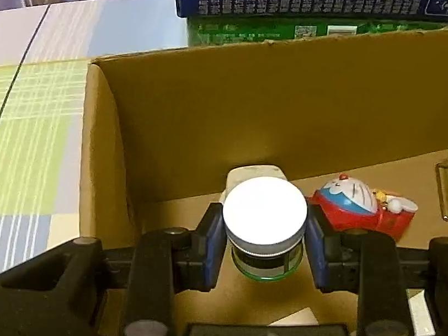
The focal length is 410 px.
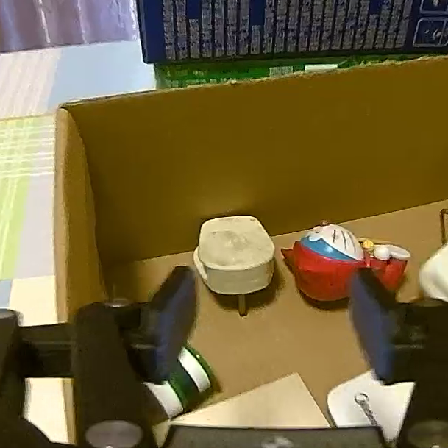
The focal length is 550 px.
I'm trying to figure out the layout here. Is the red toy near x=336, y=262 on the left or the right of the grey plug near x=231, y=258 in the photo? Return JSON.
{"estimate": "right"}
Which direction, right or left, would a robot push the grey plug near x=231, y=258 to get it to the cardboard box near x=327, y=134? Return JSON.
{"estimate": "right"}
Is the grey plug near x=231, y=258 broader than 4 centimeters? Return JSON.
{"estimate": true}
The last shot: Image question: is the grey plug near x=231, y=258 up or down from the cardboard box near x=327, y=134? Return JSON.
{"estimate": "down"}
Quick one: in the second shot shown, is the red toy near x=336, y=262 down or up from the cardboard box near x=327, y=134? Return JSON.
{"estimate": "down"}
